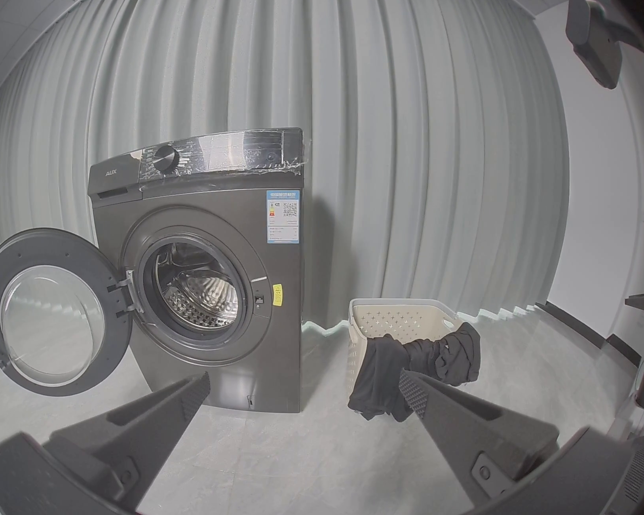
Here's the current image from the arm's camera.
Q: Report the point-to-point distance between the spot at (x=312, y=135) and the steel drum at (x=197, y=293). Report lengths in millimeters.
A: 884mm
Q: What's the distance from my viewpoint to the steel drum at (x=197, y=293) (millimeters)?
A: 733mm
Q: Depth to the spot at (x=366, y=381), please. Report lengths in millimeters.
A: 520mm
